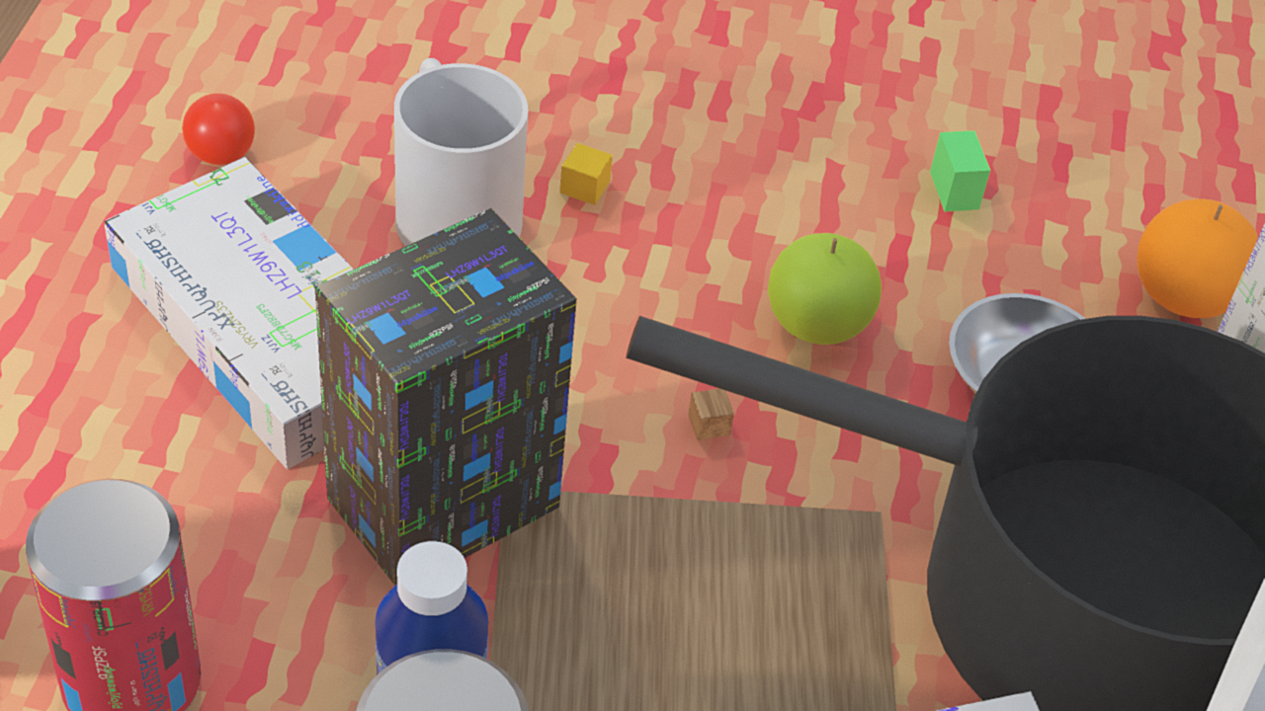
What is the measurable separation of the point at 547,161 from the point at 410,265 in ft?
1.011

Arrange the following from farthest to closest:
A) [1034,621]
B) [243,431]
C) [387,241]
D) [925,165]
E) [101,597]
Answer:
[925,165], [387,241], [243,431], [1034,621], [101,597]

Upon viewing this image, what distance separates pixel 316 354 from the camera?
3.498ft

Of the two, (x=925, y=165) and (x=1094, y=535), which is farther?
(x=925, y=165)

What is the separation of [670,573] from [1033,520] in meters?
0.200

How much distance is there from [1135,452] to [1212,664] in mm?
208

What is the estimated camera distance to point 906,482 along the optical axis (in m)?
1.089

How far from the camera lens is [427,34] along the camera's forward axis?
4.289ft

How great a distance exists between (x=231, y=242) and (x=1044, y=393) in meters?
0.451

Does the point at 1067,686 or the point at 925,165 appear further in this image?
the point at 925,165

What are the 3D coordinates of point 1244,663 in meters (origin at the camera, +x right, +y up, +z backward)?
(0.129, -0.065, -0.423)

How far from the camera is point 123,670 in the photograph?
0.902 metres

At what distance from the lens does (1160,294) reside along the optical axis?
3.824 ft

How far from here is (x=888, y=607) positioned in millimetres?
1033

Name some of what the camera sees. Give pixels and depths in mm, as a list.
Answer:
- box (236, 295): 1089 mm
- mug (458, 122): 1181 mm

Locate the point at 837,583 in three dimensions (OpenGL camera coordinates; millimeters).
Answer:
(106, -118, -1040)

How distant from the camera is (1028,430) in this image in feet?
3.515

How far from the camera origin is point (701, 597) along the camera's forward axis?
102.7cm
